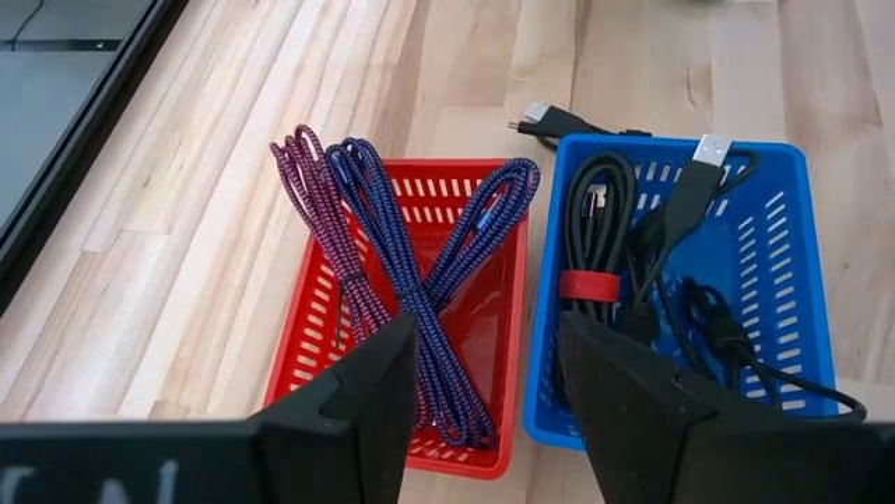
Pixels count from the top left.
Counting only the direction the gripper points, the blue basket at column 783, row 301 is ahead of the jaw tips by 8.7 centimetres.
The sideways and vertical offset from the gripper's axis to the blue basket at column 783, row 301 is 14.0 centimetres to the right and 3.3 centimetres down.
